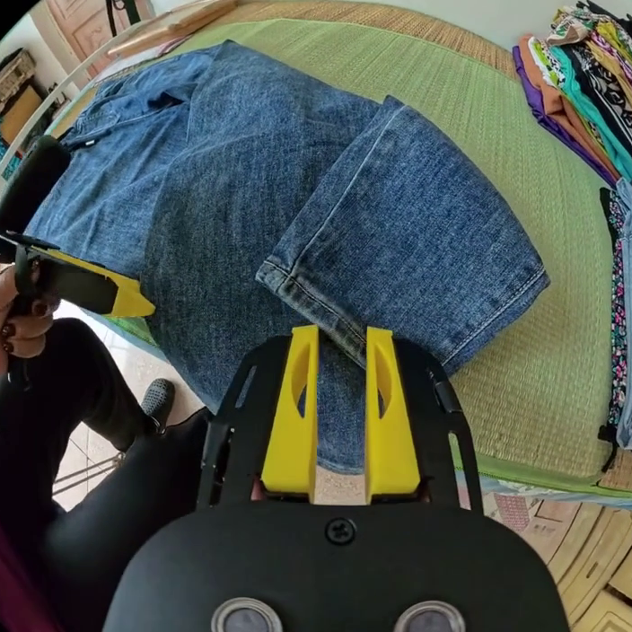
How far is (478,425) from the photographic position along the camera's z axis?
18.9 centimetres

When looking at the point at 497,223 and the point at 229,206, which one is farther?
the point at 229,206

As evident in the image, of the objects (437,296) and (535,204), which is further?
(535,204)

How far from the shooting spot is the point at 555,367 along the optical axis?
7.75 inches

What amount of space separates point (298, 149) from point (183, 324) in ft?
0.651

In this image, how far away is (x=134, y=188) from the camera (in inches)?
10.37

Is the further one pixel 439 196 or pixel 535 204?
pixel 535 204

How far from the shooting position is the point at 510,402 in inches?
7.58

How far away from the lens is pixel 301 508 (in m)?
0.046

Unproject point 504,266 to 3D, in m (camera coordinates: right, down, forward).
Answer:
(0.137, -0.040, 0.151)

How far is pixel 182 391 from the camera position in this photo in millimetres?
892

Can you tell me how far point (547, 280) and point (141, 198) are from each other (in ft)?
1.400

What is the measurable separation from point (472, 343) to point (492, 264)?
6.1cm

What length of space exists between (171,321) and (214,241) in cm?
8.6

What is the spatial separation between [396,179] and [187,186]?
0.217 meters

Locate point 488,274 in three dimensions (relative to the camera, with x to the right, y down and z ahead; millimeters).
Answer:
(125, -33, 156)

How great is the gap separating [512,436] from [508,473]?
0.041m

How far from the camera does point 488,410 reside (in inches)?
7.58

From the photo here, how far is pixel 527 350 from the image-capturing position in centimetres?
20.4

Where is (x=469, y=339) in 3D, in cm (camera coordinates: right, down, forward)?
(11.1, 1.6, 16.0)

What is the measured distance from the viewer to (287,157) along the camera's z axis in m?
0.218
